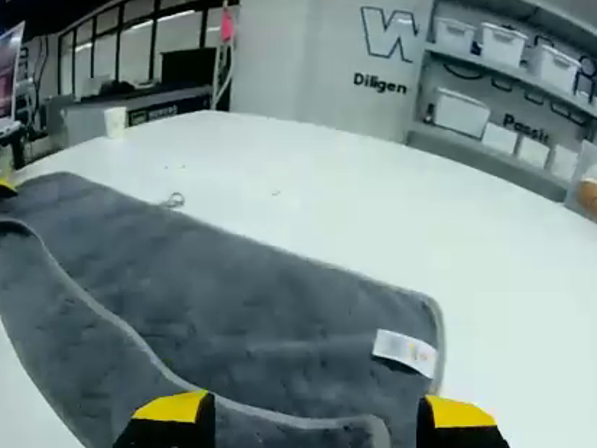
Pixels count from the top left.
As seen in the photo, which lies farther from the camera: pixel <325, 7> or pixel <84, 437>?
pixel <325, 7>

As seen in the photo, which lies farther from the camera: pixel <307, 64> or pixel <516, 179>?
pixel <307, 64>

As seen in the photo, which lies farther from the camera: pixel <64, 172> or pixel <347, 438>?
pixel <64, 172>

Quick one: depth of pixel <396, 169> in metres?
0.626

